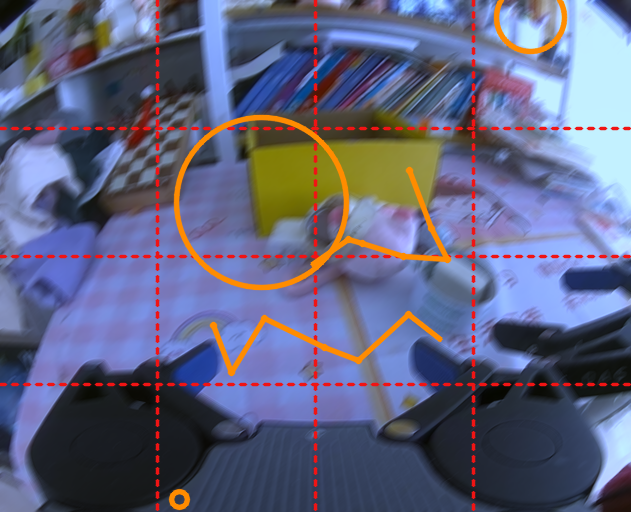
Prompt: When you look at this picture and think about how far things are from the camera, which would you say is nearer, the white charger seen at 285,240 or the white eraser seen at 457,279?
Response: white eraser

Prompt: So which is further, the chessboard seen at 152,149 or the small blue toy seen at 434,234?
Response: chessboard

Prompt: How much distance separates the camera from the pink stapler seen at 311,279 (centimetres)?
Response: 29.2

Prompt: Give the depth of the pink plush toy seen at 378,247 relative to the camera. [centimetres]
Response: 26.1

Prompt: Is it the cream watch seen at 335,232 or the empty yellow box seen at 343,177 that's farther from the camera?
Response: empty yellow box

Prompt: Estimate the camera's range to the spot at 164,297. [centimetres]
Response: 29.0

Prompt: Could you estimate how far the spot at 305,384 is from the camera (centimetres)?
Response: 22.3

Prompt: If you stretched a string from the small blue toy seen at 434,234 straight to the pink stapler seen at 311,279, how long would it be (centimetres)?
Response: 15.0

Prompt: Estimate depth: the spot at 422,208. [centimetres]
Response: 38.2

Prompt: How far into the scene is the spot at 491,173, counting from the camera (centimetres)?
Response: 56.1

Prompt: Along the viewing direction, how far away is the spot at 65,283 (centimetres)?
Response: 26.6

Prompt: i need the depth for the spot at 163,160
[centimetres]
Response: 42.6

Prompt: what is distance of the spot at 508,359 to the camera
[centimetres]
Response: 22.8

